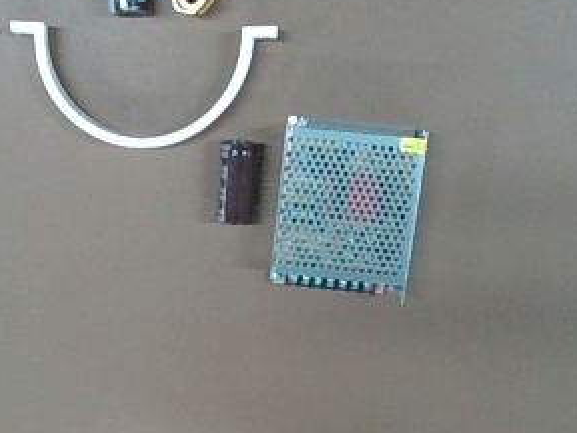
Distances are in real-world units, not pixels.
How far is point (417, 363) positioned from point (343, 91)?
22.7 centimetres

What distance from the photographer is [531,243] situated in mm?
626

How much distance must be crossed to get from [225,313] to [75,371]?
135mm

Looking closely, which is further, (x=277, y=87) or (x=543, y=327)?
(x=543, y=327)

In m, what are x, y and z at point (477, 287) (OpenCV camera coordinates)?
(0.148, 0.057, 0.631)

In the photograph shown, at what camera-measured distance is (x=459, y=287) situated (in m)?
0.630

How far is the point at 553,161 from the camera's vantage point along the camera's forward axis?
2.020 ft

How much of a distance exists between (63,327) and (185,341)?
101 mm

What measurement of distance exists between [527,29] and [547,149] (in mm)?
92

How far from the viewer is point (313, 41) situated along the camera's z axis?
0.591m

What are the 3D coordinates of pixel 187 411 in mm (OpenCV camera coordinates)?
(-85, 163, 639)

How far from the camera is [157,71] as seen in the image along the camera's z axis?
0.590 m

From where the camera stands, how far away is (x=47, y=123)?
593mm

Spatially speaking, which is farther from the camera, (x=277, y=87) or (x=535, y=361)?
(x=535, y=361)

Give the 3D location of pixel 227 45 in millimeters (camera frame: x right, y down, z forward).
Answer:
(-47, -129, 589)

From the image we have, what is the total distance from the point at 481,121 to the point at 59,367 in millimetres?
390

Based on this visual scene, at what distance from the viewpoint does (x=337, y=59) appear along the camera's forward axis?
595 mm

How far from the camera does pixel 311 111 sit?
600 millimetres

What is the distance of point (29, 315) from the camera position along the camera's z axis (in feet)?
2.029

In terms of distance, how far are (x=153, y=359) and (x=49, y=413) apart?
10.2 centimetres

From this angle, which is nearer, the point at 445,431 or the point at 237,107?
the point at 237,107
